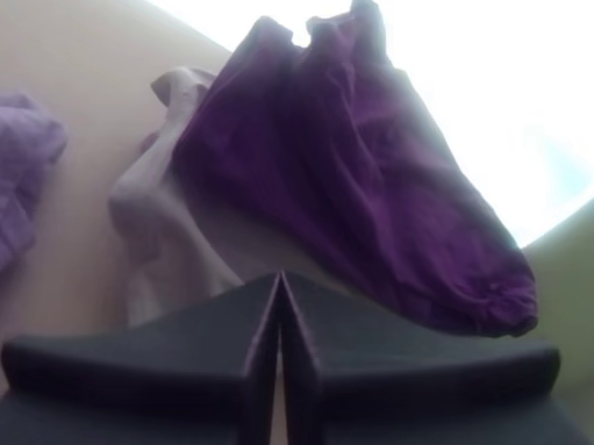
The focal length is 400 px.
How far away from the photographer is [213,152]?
0.199 meters

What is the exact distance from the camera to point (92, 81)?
30.1cm

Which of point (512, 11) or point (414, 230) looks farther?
point (512, 11)

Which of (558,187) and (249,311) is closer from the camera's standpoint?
(249,311)

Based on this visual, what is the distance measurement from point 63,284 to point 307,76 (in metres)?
0.190

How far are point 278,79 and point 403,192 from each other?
0.402 ft

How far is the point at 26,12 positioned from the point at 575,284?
3.704 ft

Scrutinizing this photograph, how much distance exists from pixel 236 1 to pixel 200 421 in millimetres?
628

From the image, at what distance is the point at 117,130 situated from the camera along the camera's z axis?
29.3 cm

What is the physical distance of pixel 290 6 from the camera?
54.3 cm

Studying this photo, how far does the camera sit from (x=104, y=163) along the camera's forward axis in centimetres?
27.1

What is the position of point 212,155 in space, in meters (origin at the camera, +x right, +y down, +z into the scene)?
(-0.043, -0.034, 0.200)

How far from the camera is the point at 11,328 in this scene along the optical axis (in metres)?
0.177

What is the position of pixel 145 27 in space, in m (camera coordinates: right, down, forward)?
(-0.168, -0.213, 0.381)

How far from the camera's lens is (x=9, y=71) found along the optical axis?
251 millimetres

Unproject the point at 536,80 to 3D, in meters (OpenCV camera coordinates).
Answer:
(0.394, -0.219, 0.537)

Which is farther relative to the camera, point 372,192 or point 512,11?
point 512,11

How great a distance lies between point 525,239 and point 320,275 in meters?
0.708

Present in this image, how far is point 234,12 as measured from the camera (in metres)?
0.517

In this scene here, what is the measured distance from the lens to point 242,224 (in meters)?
0.216

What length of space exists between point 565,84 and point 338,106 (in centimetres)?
54.9

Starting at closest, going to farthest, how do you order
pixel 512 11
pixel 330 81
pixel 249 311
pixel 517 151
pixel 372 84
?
pixel 249 311, pixel 330 81, pixel 372 84, pixel 512 11, pixel 517 151

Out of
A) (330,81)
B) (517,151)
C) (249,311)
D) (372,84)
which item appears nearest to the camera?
(249,311)
